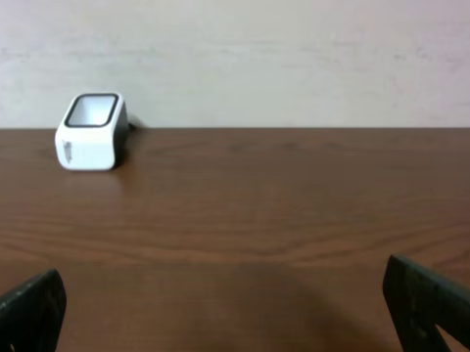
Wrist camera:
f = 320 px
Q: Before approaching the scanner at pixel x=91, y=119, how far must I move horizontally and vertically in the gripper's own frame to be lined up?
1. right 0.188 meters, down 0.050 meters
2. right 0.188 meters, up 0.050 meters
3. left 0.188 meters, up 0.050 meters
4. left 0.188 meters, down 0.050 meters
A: 4
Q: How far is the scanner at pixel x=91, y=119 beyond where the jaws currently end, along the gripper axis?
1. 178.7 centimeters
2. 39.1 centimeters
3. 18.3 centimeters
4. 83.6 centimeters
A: 2
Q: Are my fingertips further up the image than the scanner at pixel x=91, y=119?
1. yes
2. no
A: 2
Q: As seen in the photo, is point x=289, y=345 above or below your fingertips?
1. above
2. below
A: 2
